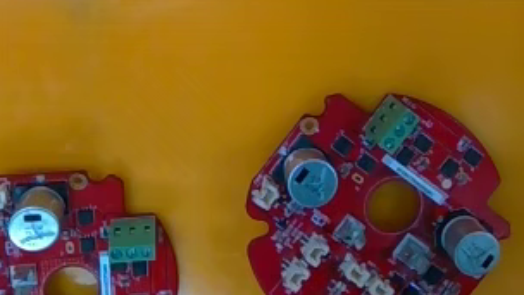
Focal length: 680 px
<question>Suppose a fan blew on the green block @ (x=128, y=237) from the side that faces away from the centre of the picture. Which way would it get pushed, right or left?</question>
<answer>Right.</answer>
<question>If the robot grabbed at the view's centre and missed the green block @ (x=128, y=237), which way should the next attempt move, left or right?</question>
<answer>Left.</answer>
